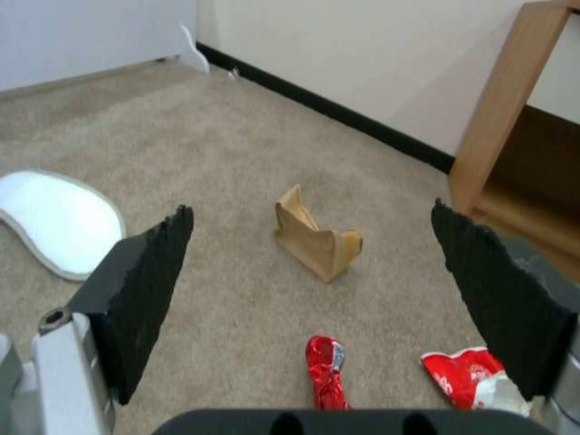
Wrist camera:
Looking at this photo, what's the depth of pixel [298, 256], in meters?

Roughly 0.584 m from the viewpoint.

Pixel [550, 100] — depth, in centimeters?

The depth is 67.5 cm.

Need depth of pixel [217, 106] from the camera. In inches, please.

Around 40.3 in.

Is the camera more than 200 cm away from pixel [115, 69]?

No.

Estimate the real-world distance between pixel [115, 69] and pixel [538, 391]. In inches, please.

Close to 46.2 in.

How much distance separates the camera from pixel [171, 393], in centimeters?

Depth: 36.9 cm.

